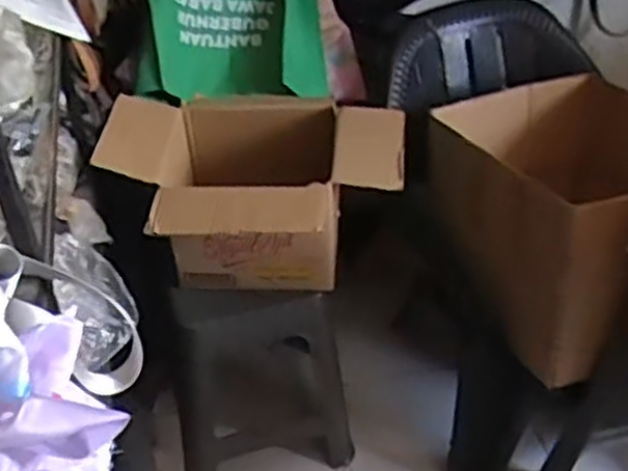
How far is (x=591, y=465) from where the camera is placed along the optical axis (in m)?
1.502

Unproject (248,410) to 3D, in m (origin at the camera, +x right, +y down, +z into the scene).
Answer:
(-0.126, 0.334, 1.493)

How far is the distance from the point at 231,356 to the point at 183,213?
0.356 m

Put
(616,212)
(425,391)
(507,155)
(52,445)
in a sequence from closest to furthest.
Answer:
1. (52,445)
2. (616,212)
3. (507,155)
4. (425,391)

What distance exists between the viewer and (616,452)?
5.003ft

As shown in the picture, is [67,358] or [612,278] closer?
[67,358]

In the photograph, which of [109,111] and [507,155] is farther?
[507,155]

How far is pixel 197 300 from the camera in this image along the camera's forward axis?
1305 millimetres

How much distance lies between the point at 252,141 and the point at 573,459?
2.796ft

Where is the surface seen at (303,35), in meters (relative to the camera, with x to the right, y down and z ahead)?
(-0.024, -0.399, 1.609)

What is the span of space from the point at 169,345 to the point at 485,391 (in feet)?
2.013

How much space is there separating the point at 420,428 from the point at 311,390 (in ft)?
0.882

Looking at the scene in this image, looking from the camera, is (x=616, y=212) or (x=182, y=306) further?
(x=182, y=306)

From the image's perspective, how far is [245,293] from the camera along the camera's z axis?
1336mm

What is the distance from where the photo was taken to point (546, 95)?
4.978 ft

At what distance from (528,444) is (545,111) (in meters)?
0.639

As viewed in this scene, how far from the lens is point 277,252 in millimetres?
1262

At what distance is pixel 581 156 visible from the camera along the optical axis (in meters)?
1.445

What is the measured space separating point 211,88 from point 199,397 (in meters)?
0.580

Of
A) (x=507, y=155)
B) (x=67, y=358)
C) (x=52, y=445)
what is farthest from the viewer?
(x=507, y=155)

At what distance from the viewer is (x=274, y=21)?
5.180 ft

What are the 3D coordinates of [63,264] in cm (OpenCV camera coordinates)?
(-29.6, 3.4, 91.2)

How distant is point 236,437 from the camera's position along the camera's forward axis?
1.532 metres
